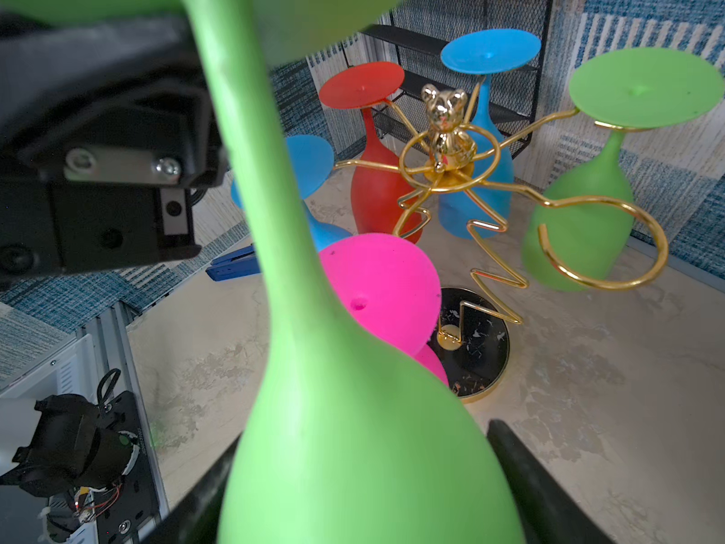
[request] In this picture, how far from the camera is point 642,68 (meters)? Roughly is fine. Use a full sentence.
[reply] From the lens, point 642,68 is about 0.18 meters away.
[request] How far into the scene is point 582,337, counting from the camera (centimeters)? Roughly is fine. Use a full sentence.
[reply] In camera coordinates, point 582,337 has a depth of 39 centimeters.
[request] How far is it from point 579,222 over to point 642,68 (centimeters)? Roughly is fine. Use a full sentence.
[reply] The distance separating point 579,222 and point 642,68 is roughly 10 centimeters.
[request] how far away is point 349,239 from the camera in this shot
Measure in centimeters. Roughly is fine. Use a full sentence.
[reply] The camera sees point 349,239 at a depth of 16 centimeters.
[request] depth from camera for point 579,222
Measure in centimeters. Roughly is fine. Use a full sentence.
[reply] In this image, the depth of point 579,222 is roughly 23 centimeters.
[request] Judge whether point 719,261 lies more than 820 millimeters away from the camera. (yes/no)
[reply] no
